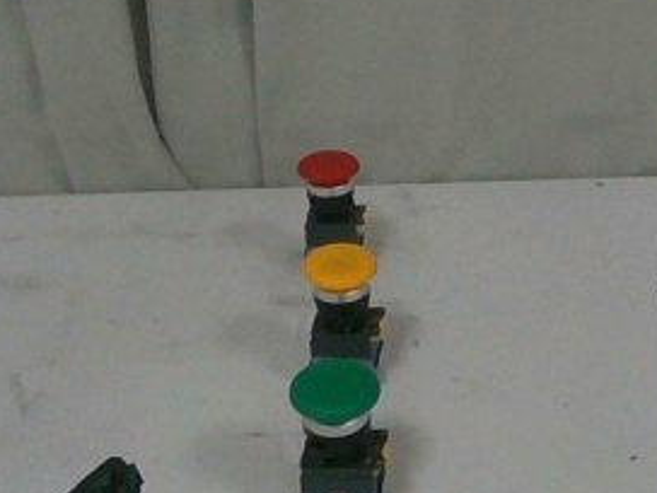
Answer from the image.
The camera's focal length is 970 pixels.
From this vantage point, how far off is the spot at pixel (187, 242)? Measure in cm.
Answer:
67.0 centimetres
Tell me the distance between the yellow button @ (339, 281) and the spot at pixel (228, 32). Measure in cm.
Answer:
24.1 centimetres
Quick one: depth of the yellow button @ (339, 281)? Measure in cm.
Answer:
48.2 centimetres
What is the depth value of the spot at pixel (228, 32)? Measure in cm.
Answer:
64.8 centimetres
